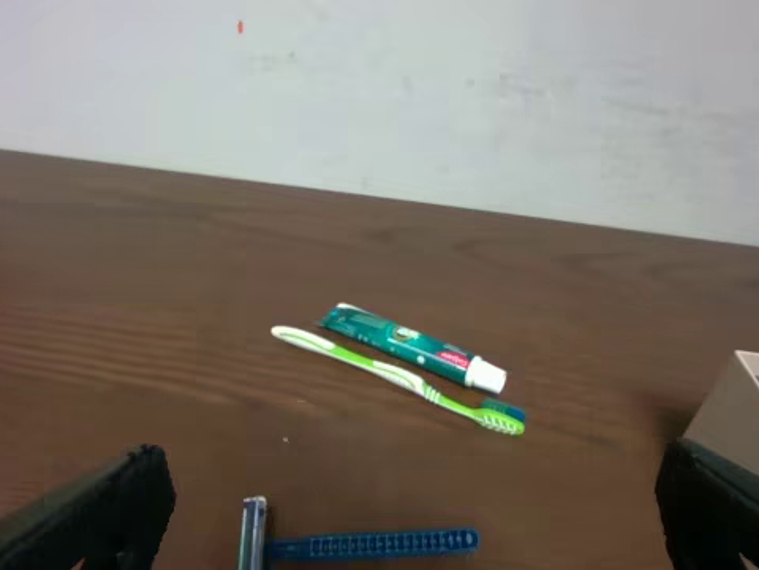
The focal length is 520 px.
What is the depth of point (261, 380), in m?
0.34
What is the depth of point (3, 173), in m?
0.56
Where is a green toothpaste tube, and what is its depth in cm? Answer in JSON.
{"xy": [438, 357], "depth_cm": 35.1}
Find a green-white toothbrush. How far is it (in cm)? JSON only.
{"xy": [498, 417], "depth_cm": 32.4}
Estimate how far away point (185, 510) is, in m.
0.26
